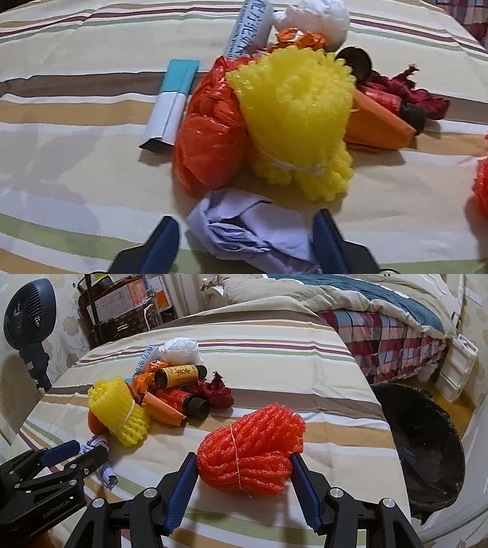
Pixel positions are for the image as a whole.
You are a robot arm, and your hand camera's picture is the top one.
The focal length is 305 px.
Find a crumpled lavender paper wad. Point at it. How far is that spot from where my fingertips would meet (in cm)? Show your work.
Where the fingertips would meet: at (242, 224), depth ~ 13.1 cm
Crumpled lavender paper wad: at (254, 238), depth ~ 11.8 cm
Forward = object depth - fingertip depth = 11.8 - 13.1 = -1.3 cm
Right of the fingertips ~ 0.5 cm
Down from the fingertips ~ 0.3 cm
Straight-line distance = sqrt(forward**2 + right**2 + down**2) = sqrt((-1.3)**2 + 0.5**2 + 0.3**2) = 1.4 cm
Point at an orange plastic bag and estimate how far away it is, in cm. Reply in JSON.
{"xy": [211, 134], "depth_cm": 13.2}
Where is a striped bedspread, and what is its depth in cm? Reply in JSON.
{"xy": [17, 158], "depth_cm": 16.9}
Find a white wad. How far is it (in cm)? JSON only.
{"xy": [320, 15], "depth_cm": 19.2}
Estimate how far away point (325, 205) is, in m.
0.15
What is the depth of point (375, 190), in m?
0.16
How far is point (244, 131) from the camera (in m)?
0.13
